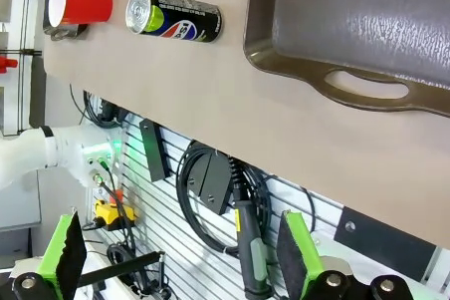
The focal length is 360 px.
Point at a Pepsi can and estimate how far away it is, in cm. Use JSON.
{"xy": [154, 14], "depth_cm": 38.8}
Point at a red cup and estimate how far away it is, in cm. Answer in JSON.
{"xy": [75, 4], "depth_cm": 64.8}
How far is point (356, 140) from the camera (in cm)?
31.8
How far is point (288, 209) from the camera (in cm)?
55.8
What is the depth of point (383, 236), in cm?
41.0
